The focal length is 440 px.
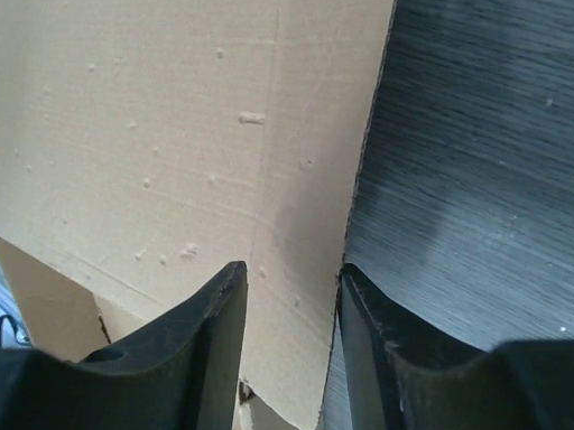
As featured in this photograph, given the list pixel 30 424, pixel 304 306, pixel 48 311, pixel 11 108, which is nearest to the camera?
pixel 30 424

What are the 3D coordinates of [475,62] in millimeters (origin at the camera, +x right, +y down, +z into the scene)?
(59, -48, 136)

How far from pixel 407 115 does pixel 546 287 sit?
78 mm

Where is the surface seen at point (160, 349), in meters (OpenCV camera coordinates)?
(-0.022, 0.023, 0.076)

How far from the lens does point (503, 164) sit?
0.144 meters

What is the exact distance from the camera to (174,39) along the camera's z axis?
0.192 meters

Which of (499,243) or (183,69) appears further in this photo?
(183,69)

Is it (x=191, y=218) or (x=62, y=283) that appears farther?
(x=62, y=283)

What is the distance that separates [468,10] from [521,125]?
0.129 feet

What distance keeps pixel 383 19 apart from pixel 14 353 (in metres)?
0.135

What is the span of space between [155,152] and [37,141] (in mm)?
107

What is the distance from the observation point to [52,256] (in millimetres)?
279

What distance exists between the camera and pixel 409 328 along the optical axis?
0.280 ft

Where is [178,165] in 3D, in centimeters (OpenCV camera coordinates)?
(-4.9, -2.3, 20.2)

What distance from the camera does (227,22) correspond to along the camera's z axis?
6.87 inches

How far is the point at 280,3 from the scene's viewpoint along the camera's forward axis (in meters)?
0.159

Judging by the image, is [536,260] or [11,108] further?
[11,108]

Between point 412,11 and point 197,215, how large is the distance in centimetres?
12.0

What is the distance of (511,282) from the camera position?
0.526 ft

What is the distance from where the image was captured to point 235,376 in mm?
125

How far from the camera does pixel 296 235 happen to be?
169 mm

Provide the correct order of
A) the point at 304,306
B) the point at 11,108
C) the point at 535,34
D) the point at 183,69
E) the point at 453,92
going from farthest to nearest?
the point at 11,108
the point at 183,69
the point at 304,306
the point at 453,92
the point at 535,34

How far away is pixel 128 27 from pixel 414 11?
13.6 cm
